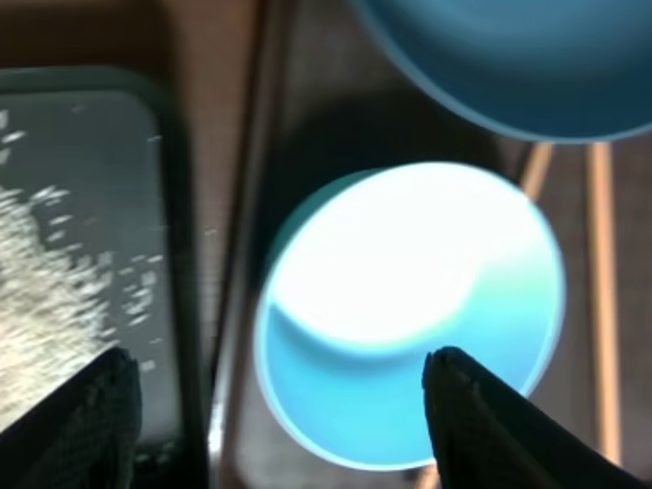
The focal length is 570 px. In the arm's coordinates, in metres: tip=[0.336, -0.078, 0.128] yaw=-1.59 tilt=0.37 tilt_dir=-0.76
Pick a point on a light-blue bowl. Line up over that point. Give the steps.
Light-blue bowl: pixel (415, 271)
Going straight down, the gripper lands at: (188, 202)
Offset right in the picture ~ 0.098 m
Offset up in the picture ~ -0.034 m
Picture right, in the arm's axes = (cos(yaw), sin(yaw)) = (cos(-1.59), sin(-1.59)) = (-0.019, -1.000)
Picture up, in the arm's axes = (-sin(yaw), cos(yaw)) = (1.000, -0.019)
Move = offset right * picture right + offset up * picture up = 0.098 * (-0.019, -1.000) + (-0.034) * (1.000, -0.019) = (-0.036, -0.097) m
New position = tip + move = (0.336, -0.078) + (-0.036, -0.097) = (0.300, -0.175) m
Length of the move = sqrt((-0.036)**2 + (-0.097)**2) = 0.103 m
Already lined up (within 0.02 m)? 0.103 >= 0.02, so no
